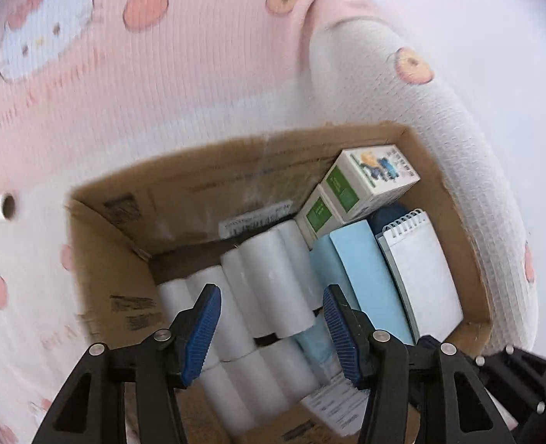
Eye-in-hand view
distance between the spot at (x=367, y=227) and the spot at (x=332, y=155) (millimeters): 85
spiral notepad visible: YES
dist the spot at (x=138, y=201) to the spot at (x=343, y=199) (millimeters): 194
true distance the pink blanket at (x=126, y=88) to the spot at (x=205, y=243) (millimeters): 287
